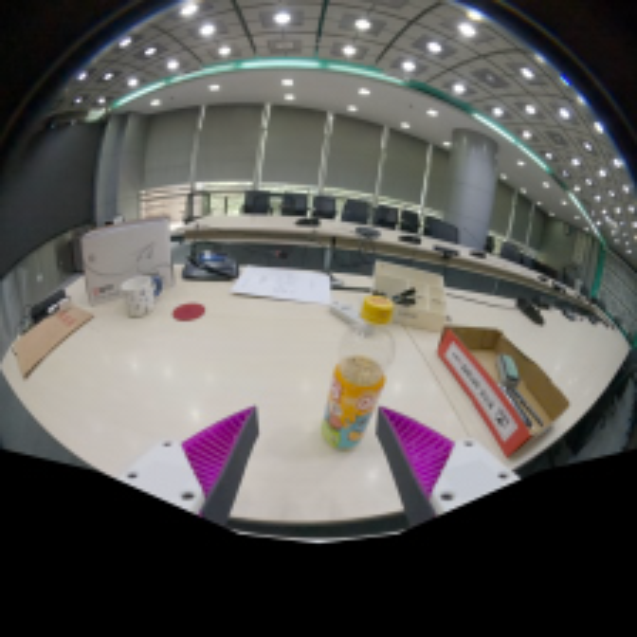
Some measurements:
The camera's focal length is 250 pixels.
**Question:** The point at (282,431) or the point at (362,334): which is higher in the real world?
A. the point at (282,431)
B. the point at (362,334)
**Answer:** B

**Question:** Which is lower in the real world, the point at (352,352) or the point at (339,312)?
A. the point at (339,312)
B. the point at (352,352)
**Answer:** A

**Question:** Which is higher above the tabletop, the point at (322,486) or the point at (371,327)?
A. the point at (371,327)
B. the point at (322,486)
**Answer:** A

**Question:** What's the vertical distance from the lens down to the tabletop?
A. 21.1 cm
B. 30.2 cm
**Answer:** B

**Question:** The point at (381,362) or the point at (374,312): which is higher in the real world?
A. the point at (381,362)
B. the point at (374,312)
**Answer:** B

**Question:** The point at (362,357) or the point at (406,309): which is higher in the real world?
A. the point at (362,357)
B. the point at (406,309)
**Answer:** A

